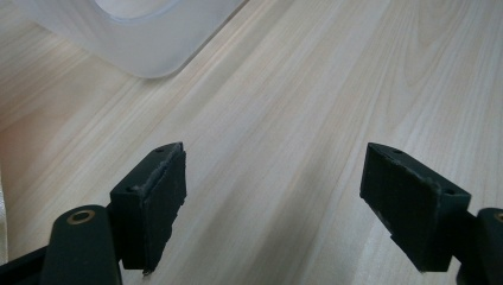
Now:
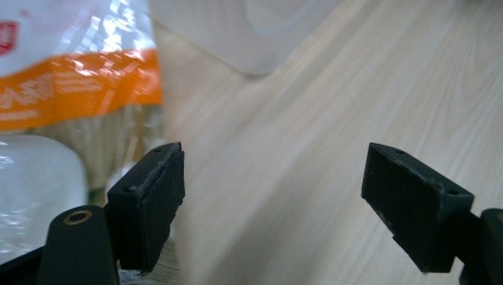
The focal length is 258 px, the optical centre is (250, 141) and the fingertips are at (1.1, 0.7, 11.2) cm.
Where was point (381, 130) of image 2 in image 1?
[311, 130]
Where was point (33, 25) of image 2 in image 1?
out of view
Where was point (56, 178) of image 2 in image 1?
out of view
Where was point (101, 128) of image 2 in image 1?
out of view
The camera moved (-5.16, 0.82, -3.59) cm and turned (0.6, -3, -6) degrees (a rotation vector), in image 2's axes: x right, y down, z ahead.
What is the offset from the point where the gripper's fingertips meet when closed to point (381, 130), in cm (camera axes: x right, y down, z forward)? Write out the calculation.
Match in image 1: (311, 130)
Lens distortion: small
With the camera's turn undone = (311, 130) rotated by (-0.6, 3, 6) degrees = (326, 140)
Parallax in x = 326 - 381 = -55 px
Pixels from centre = 326 - 250 = 76 px
Depth = (focal length * move right - pixels from centre * move ahead) / parallax = (258 * (-5.16) - 76 * (-3.59)) / (-55) = (-1331.28 - (-272.84)) / (-55) = -1058.44 / (-55) = 19.2 cm
Right of the camera = (x - centre x) * depth / focal length = (381 - 250) * 19.2 / 258 = 9.7 cm
Down from the camera = (y - centre y) * depth / focal length = (130 - 141) * 19.2 / 258 = -0.8 cm
From the fingertips = (right, down, depth) - fingertips = (9.7, -0.8, 19.2) - (1.1, 0.7, 11.2) = (8.6, -1.5, 8.0) cm
Between the fingers? no
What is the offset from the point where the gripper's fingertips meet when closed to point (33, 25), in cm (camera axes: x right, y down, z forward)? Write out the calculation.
Match in image 1: out of view, so can't triangulate
Depth by eye: about 15.3 cm
Right of the camera: about -13.0 cm
Down from the camera: about -7.0 cm
From the fingertips = (right, down, depth) - fingertips = (-13.0, -7.0, 15.3) - (1.1, 0.7, 11.2) = (-14.1, -7.7, 4.1) cm
Between the fingers? no
